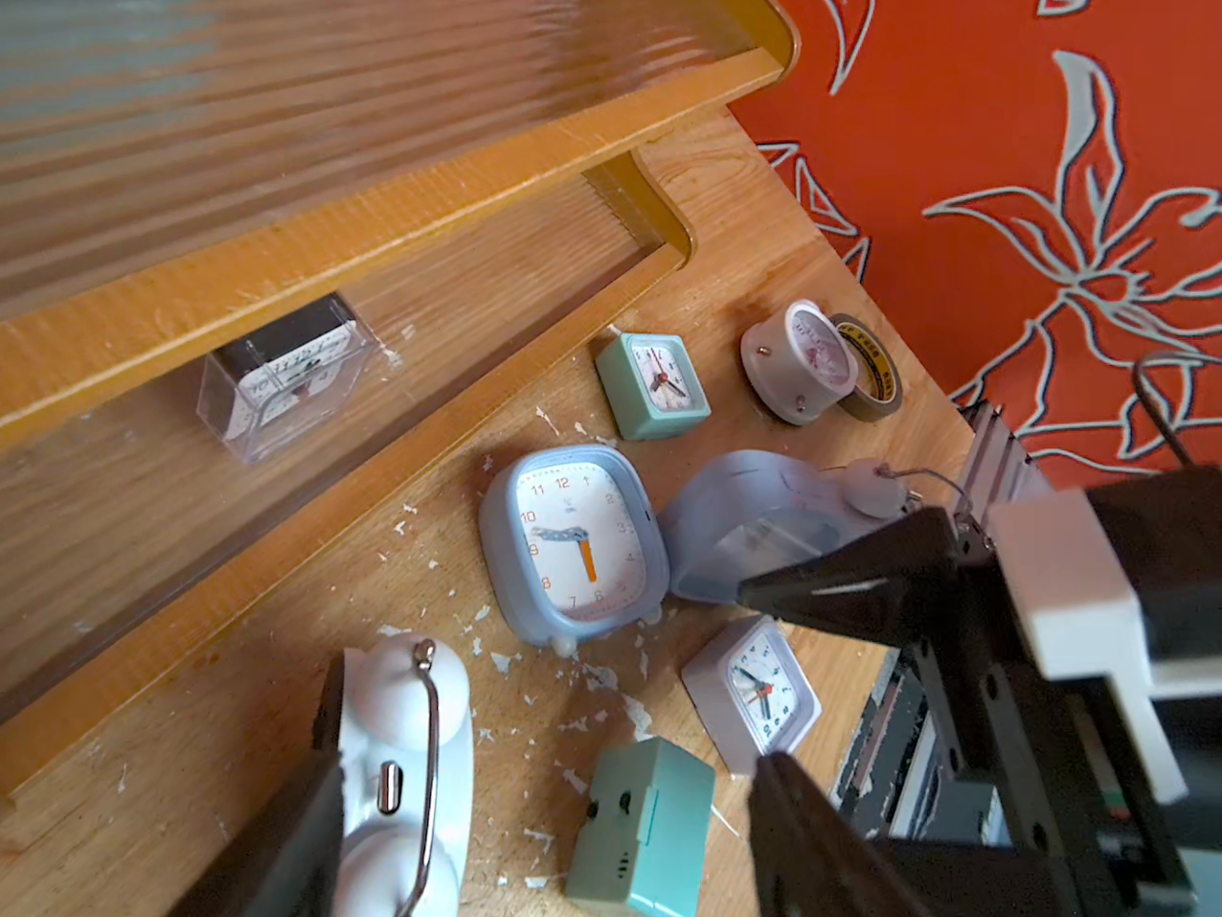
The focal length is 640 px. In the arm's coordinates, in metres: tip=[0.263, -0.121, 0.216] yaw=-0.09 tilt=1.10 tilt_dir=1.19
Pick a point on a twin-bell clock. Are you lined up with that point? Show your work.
Twin-bell clock: at (405, 806)
Going straight down, the gripper lands at: (281, 819)
Offset right in the image ~ 0.018 m
Offset up in the image ~ 0.002 m
Image right, in the arm's axes = (cos(yaw), sin(yaw)) = (cos(-0.09), sin(-0.09)) = (0.996, -0.090)
Image up, in the arm's axes = (-sin(yaw), cos(yaw)) = (0.090, 0.996)
Move = offset right * image right + offset up * image up = 0.018 * (0.996, -0.090) + 0.002 * (0.090, 0.996) = (0.018, 0.000) m
New position = tip + move = (0.263, -0.121) + (0.018, 0.000) = (0.281, -0.121) m
Length of the move = sqrt(0.018**2 + 0.000**2) = 0.018 m
Lined up (within 0.02 m)? 0.018 < 0.02, so yes
